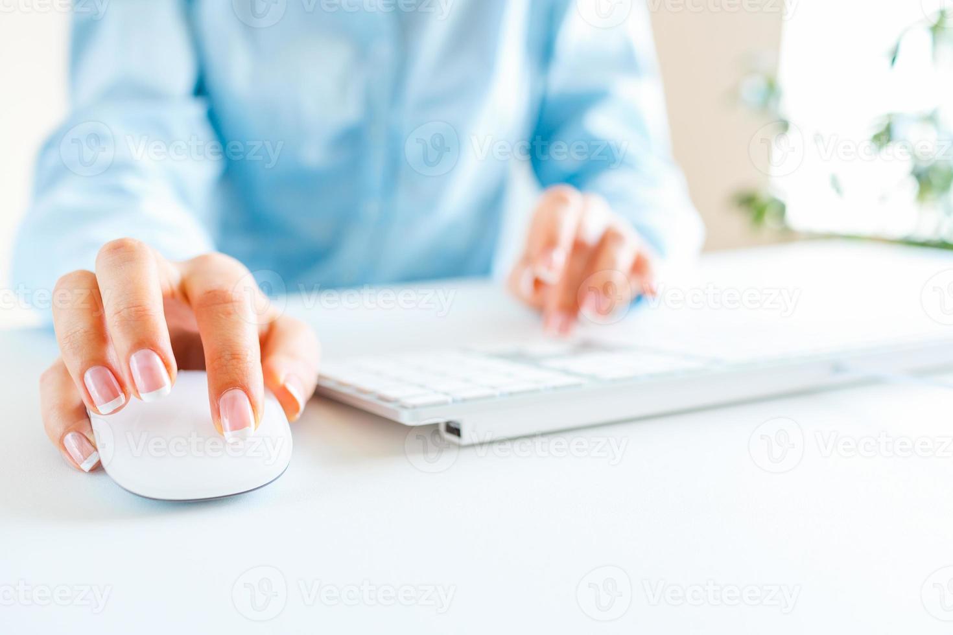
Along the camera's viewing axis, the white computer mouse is 13.8 in out.
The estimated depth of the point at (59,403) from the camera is 15.2 in.
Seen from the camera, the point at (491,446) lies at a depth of 15.8 in.
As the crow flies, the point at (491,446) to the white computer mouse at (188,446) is 4.1 in.
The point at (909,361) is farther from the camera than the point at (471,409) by 3.8 in.
